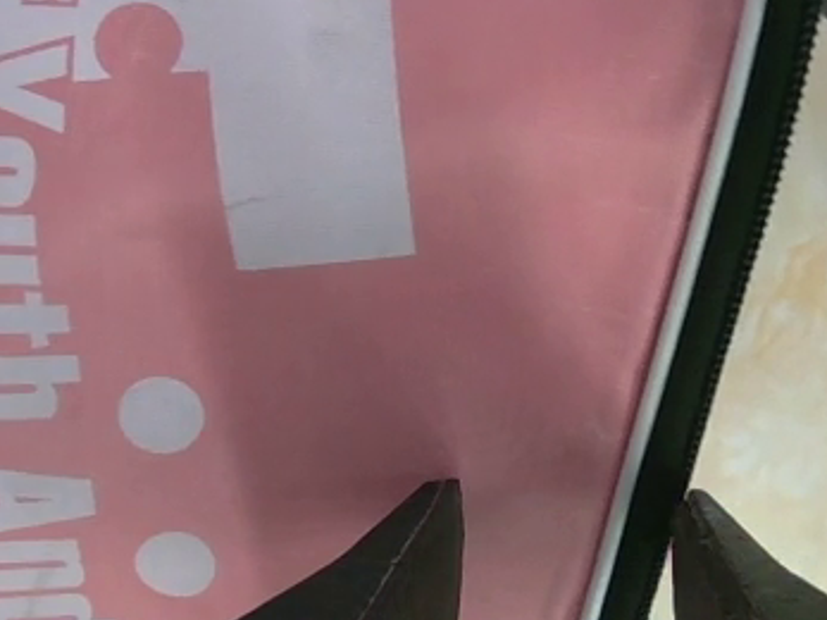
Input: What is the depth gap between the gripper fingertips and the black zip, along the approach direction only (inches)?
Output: 0.5 inches
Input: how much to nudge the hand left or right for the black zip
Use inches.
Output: 0.8 inches to the right
